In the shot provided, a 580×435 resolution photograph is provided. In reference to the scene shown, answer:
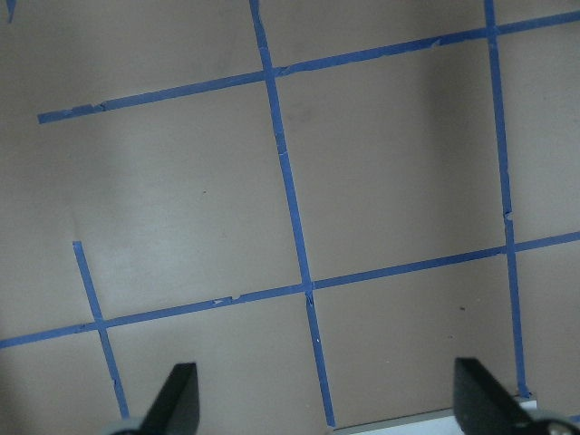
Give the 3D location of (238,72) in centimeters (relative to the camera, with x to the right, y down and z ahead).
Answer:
(-5.6, -15.3, 44.4)

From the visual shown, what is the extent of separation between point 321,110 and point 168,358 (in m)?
0.340

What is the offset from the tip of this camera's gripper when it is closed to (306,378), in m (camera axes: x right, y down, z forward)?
(0.006, 0.138, 0.353)

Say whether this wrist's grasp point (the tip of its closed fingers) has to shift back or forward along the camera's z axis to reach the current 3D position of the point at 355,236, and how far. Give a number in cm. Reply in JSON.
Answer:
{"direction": "forward", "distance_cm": 32.1}

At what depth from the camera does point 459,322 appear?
50.3 centimetres

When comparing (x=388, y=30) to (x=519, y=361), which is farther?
(x=519, y=361)

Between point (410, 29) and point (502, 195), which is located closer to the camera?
point (410, 29)

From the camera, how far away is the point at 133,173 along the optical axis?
461 millimetres

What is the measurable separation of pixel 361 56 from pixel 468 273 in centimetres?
27.4

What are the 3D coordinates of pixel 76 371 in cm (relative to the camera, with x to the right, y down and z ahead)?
(-25.9, 18.5, 50.5)

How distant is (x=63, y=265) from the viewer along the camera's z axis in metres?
0.479

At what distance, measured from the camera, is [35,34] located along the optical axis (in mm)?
432

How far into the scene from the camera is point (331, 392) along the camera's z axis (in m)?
0.518

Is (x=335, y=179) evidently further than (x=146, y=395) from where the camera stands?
No

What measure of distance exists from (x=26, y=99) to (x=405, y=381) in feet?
1.764

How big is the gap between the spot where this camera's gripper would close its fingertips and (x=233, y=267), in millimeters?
334

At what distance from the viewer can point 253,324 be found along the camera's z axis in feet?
1.636

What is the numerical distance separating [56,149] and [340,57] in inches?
12.59

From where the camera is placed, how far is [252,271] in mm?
486

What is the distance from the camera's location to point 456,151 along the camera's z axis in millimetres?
465

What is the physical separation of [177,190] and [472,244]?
1.118 feet

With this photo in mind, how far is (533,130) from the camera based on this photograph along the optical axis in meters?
0.461

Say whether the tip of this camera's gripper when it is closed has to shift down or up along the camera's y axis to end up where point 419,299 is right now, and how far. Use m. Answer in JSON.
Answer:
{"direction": "down", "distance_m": 0.039}

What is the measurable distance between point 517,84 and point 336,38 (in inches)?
7.89

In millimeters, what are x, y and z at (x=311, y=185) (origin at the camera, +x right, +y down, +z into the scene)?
(21, -36, 468)
